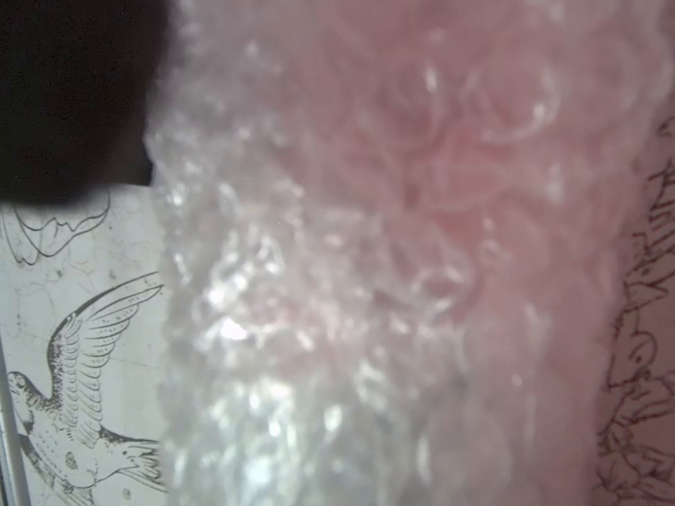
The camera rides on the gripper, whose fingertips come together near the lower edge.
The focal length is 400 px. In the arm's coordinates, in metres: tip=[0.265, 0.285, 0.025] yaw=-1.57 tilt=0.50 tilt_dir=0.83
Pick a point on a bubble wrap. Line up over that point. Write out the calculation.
Bubble wrap: pixel (342, 444)
Spot straight below the gripper: (411, 434)
Error right in the picture ~ 0.008 m, ignoring height (the point only appears left of the landing spot because of the viewpoint)
Error up in the picture ~ 0.030 m, ignoring height (the point only appears below the landing spot because of the viewpoint)
Picture right, in the arm's axes = (cos(yaw), sin(yaw)) = (cos(-1.57), sin(-1.57)) = (0.001, -1.000)
Picture up, in the arm's axes = (-sin(yaw), cos(yaw)) = (1.000, 0.001)
Move = error right * picture right + error up * picture up = 0.008 * (0.001, -1.000) + 0.030 * (1.000, 0.001) = (0.030, -0.008) m
Goal = tip + move = (0.265, 0.285) + (0.030, -0.008) = (0.295, 0.277) m
Distance to move = sqrt(0.030**2 + (-0.008)**2) = 0.031 m
Lined up already (within 0.02 m)? 0.031 >= 0.02, so no
